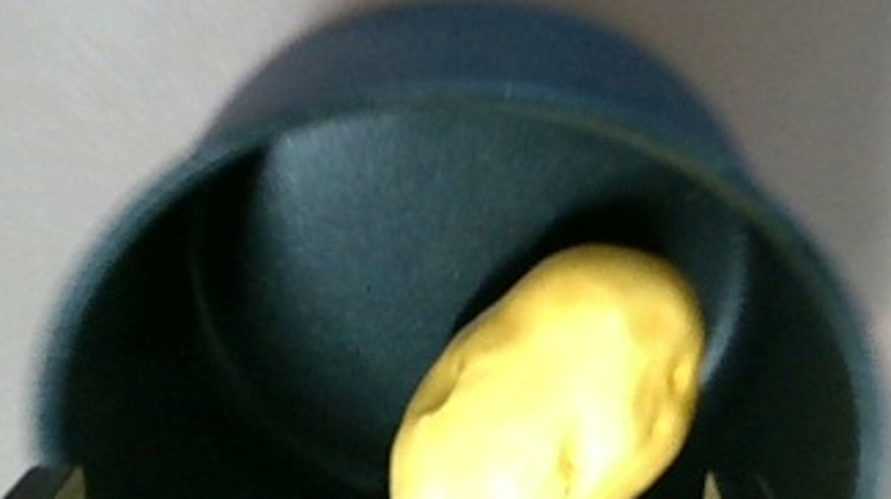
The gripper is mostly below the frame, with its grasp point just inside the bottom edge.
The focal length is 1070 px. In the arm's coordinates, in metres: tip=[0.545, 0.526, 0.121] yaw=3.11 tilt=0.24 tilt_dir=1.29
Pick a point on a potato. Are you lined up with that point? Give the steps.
Potato: pixel (549, 401)
Going straight down, the gripper lands at: (451, 195)
Error right in the picture ≈ 0.024 m
Error up in the picture ≈ -0.028 m
Picture right, in the arm's axes = (cos(yaw), sin(yaw)) = (cos(3.11), sin(3.11)) = (-1.000, 0.032)
Picture up, in the arm's axes = (-sin(yaw), cos(yaw)) = (-0.032, -1.000)
Move = error right * picture right + error up * picture up = 0.024 * (-1.000, 0.032) + (-0.028) * (-0.032, -1.000) = (-0.023, 0.029) m
Goal = tip + move = (0.545, 0.526) + (-0.023, 0.029) = (0.522, 0.555) m
Distance to move = sqrt((-0.023)^2 + 0.029^2) = 0.037 m
Lined up (within 0.02 m)? 0.037 >= 0.02, so no
